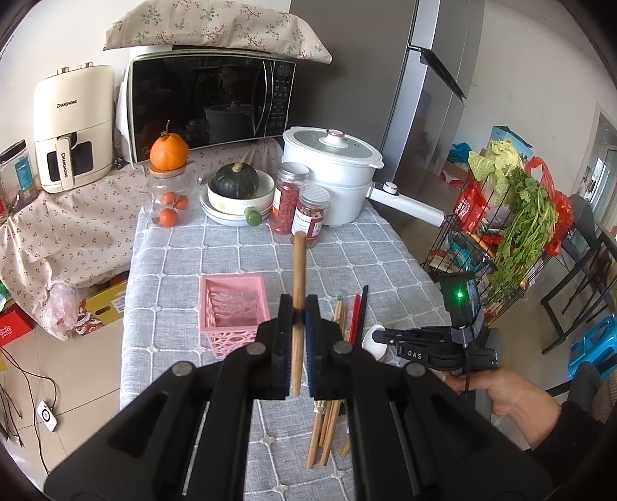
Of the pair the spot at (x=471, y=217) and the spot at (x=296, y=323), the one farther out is the spot at (x=471, y=217).
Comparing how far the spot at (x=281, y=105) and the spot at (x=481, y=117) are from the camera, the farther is the spot at (x=481, y=117).
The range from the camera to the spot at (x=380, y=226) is 59.5 cm.
